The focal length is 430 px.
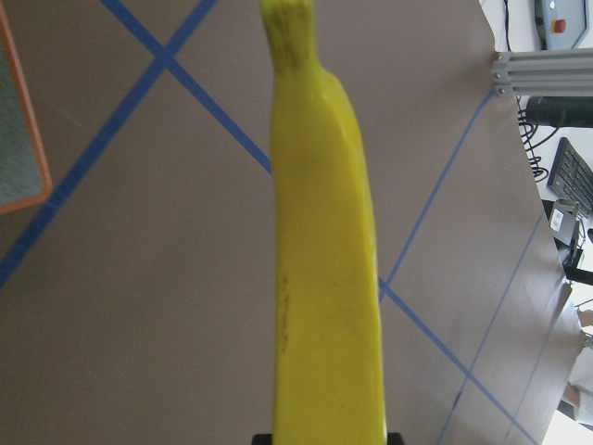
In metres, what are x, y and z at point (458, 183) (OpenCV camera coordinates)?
(0.247, -0.063, 0.658)

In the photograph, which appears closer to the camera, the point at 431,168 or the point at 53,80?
the point at 53,80

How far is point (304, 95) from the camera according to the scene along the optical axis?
0.428 ft

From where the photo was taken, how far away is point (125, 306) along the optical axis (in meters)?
0.345

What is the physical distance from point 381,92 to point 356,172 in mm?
399

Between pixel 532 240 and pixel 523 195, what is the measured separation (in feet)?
0.452

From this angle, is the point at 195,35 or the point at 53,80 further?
the point at 195,35

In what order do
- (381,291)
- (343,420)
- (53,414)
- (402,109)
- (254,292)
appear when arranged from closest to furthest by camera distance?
1. (343,420)
2. (53,414)
3. (254,292)
4. (402,109)
5. (381,291)

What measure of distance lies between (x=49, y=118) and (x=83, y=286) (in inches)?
4.84

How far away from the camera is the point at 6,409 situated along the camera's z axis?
0.991ft

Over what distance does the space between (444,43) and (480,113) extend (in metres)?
0.149

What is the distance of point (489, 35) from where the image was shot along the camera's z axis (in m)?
0.629

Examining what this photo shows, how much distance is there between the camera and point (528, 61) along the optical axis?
24.13 inches

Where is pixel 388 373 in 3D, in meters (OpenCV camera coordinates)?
(0.136, 0.220, 0.635)

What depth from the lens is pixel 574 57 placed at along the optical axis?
1.885 ft

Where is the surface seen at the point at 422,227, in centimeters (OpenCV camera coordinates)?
(18.2, 0.5, 61.8)

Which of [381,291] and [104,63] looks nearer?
[104,63]

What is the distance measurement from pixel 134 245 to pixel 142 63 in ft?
0.451

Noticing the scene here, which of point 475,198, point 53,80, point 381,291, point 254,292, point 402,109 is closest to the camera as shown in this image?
point 53,80

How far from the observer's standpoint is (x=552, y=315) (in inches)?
43.93

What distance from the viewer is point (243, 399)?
1.475 ft

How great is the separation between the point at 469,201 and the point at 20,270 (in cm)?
61.8

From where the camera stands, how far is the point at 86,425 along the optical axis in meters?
0.344
